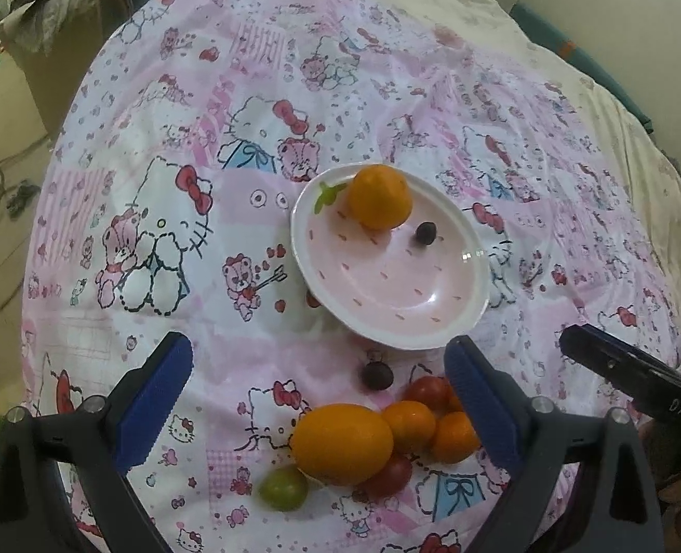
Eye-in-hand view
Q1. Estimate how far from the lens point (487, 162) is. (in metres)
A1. The z-distance from the camera to point (487, 162) is 0.409 m.

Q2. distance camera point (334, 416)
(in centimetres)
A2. Along the camera's viewing axis, point (334, 416) is 18.2 cm out.

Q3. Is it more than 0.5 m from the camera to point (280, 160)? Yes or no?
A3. No

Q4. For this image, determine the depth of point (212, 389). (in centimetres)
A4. Point (212, 389) has a depth from the camera of 19.3 cm.

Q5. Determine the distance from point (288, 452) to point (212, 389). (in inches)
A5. Straight-line distance, point (288, 452) to point (212, 389): 2.7 in.

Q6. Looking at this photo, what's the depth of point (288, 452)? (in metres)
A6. The distance from the camera to point (288, 452) is 0.196 m.

